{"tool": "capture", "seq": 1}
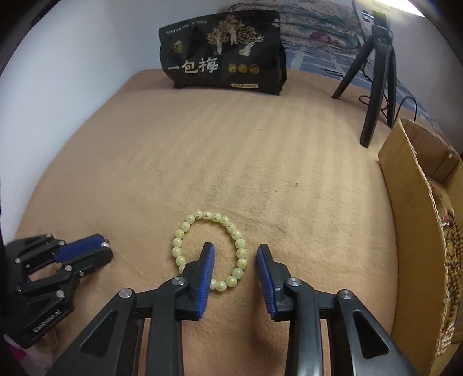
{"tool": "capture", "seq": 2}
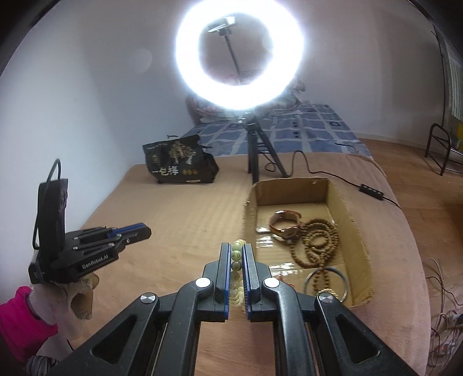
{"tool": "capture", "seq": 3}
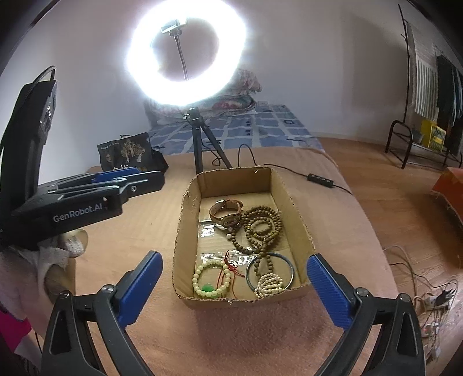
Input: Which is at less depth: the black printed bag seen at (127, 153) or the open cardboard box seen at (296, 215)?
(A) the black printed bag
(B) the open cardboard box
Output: B
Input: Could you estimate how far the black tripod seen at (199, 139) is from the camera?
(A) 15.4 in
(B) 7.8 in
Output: A
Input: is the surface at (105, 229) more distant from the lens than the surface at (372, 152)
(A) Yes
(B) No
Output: B
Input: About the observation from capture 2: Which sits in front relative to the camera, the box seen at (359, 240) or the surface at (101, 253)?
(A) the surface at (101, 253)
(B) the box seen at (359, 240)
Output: A
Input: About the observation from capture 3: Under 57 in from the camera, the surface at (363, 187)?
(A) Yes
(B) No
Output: A
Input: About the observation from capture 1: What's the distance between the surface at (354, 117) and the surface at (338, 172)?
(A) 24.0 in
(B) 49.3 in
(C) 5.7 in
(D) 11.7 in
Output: C
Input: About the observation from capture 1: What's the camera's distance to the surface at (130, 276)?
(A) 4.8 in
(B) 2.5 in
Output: A
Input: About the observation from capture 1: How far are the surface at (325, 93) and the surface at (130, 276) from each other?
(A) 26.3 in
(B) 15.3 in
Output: B
